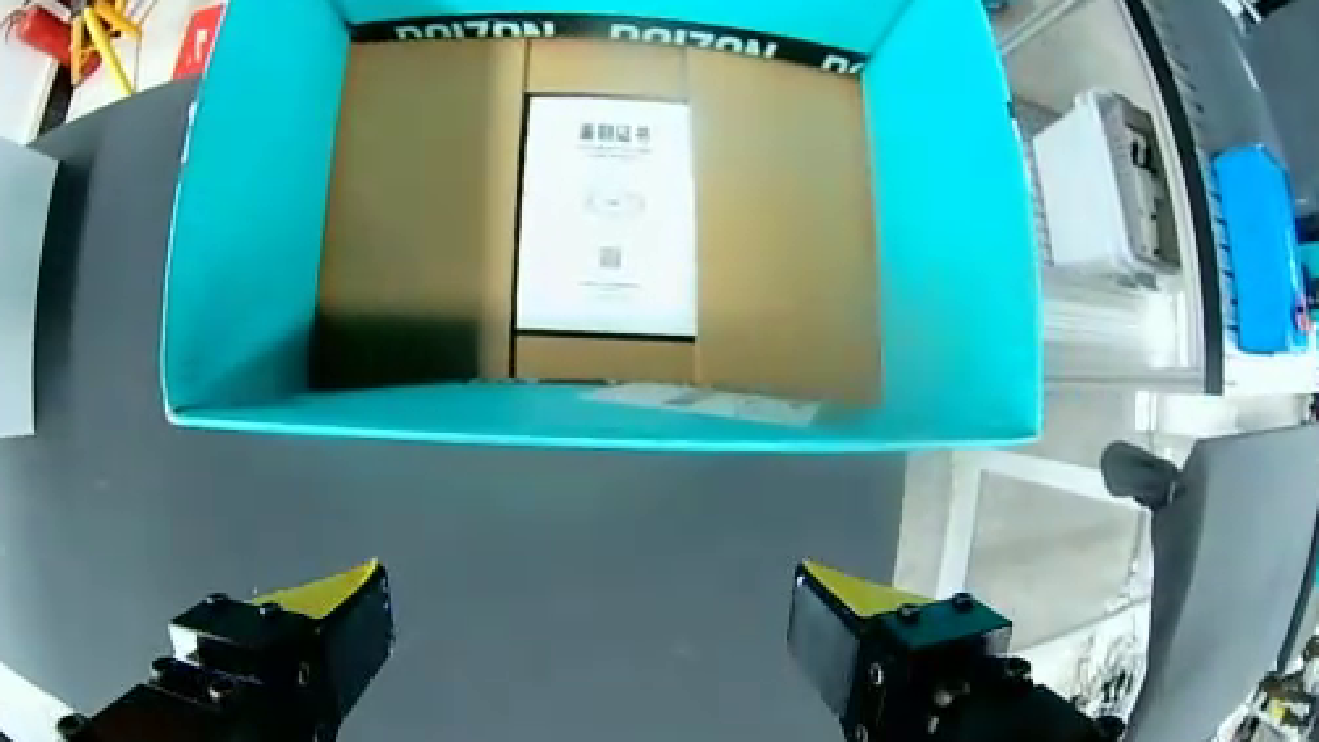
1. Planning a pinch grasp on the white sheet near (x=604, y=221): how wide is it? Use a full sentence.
The breadth of the white sheet near (x=604, y=221) is about 112 mm.
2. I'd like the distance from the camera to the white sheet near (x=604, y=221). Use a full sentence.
In camera coordinates, the white sheet near (x=604, y=221) has a depth of 346 mm.
